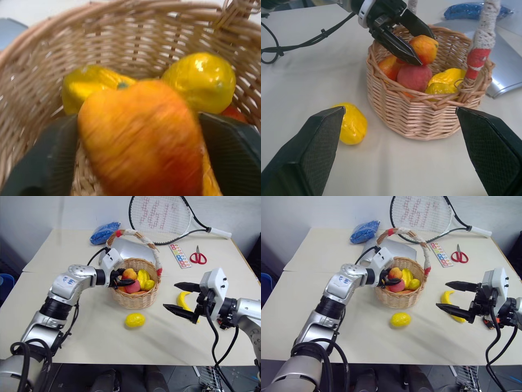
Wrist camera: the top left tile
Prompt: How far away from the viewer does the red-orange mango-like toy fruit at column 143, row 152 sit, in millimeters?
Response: 78

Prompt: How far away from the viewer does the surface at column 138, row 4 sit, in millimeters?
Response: 158

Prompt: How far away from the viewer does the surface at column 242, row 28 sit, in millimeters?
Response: 157

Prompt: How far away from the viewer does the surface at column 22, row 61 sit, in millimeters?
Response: 135

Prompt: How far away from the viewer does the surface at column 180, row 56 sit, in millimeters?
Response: 196

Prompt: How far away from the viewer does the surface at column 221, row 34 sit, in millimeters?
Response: 170

